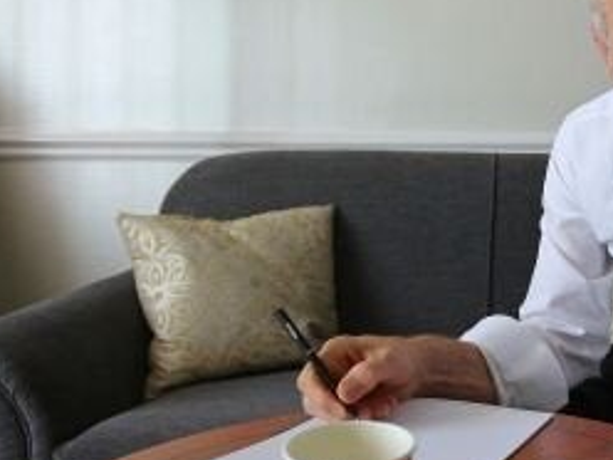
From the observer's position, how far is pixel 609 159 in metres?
1.21

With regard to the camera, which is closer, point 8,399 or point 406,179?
point 8,399

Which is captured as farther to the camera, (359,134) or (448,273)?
(359,134)

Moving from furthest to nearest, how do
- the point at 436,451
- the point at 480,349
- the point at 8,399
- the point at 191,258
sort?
the point at 191,258 → the point at 8,399 → the point at 480,349 → the point at 436,451

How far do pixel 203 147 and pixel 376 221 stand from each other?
1.80 feet

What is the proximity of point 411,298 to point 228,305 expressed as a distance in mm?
372

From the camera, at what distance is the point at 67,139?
2.29 metres

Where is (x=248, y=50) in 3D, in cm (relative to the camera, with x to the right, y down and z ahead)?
(-13, -42, 222)

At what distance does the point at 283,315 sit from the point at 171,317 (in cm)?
90

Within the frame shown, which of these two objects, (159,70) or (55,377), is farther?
(159,70)

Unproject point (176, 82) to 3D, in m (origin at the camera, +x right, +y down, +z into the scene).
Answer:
(-0.30, -0.35, 2.26)

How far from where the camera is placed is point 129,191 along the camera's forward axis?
7.55ft

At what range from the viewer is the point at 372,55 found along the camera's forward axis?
85.0 inches

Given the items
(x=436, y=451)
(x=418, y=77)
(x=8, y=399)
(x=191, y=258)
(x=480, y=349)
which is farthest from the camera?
(x=418, y=77)

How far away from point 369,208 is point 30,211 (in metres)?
0.90

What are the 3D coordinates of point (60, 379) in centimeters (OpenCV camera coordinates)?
(-36, 22, 146)

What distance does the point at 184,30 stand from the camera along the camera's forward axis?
7.37 feet

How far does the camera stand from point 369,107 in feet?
7.14

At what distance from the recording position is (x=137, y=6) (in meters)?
2.26

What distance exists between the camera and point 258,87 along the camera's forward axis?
2.22 metres

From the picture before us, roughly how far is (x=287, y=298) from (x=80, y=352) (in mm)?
402

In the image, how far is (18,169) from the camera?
2347mm

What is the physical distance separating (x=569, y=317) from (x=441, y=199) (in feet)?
2.33
